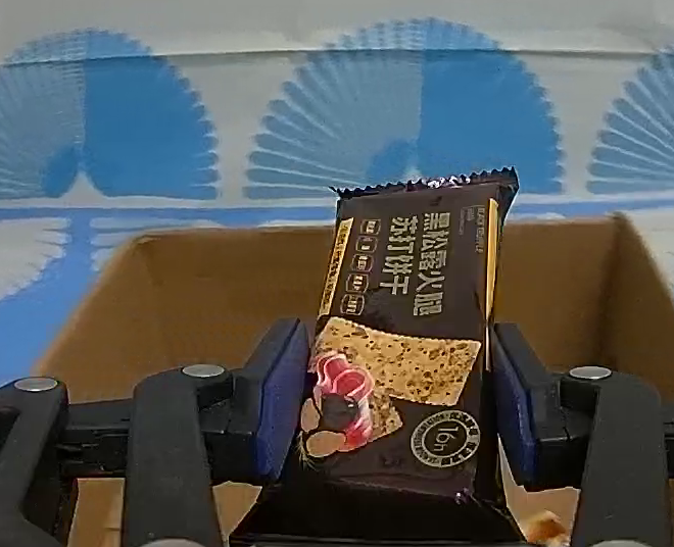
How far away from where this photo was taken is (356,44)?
2.050 feet

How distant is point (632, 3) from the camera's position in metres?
0.595

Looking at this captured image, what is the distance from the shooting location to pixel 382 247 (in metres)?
0.165

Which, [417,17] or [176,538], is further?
[417,17]

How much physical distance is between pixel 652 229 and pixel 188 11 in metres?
0.444

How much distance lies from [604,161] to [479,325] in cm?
56.1

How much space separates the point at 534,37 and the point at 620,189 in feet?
0.527

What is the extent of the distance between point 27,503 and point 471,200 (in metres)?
0.122

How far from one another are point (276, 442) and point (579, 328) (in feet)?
1.152

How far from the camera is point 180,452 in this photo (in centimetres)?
8.0

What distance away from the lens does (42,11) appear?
24.78 inches

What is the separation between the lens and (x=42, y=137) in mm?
664

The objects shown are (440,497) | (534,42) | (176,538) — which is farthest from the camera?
(534,42)

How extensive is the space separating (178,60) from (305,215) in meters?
0.177

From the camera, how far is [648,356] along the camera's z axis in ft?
1.139

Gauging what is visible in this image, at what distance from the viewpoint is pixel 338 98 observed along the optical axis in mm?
639

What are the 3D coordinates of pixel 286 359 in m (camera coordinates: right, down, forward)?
(-0.008, 0.014, 0.123)

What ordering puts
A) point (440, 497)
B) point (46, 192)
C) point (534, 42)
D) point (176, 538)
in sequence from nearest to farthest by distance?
point (176, 538) → point (440, 497) → point (534, 42) → point (46, 192)

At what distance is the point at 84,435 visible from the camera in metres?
0.091

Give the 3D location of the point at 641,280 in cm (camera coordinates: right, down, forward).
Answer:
(15.1, 0.6, 35.8)

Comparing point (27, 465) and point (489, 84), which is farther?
point (489, 84)

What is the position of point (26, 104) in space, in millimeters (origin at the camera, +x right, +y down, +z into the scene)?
(-292, -148, 655)
